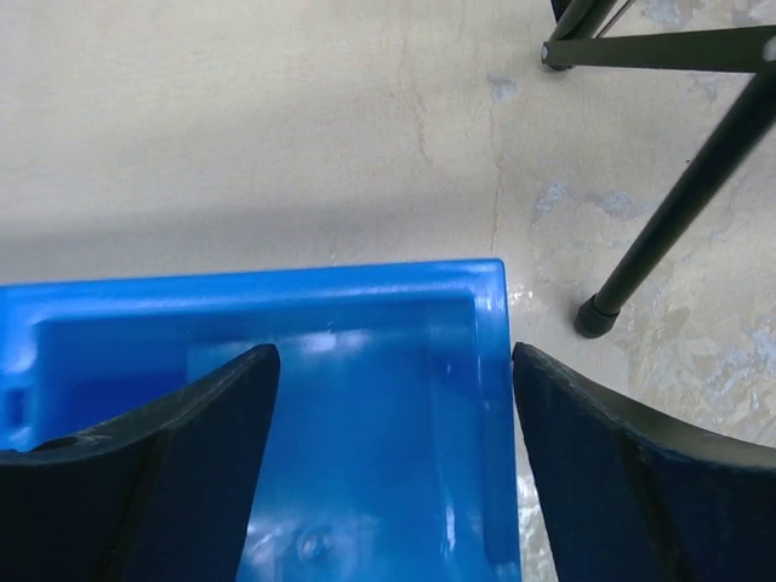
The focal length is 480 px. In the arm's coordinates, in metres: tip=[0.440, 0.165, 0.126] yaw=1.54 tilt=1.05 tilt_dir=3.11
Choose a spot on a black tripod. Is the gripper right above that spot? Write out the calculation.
Black tripod: pixel (740, 49)
Spot straight below the gripper: (394, 366)
Offset right in the picture ~ 0.098 m
Offset up in the picture ~ 0.084 m
Picture right, in the arm's axes = (cos(yaw), sin(yaw)) = (cos(1.54), sin(1.54)) = (0.031, 1.000)
Picture up, in the arm's axes = (-sin(yaw), cos(yaw)) = (-1.000, 0.031)
Move = offset right * picture right + offset up * picture up = 0.098 * (0.031, 1.000) + 0.084 * (-1.000, 0.031) = (-0.081, 0.101) m
Target = tip + move = (0.440, 0.165) + (-0.081, 0.101) = (0.359, 0.266) m
Length of the move = sqrt((-0.081)**2 + 0.101**2) = 0.129 m
Lined up (within 0.02 m)? 0.129 >= 0.02, so no
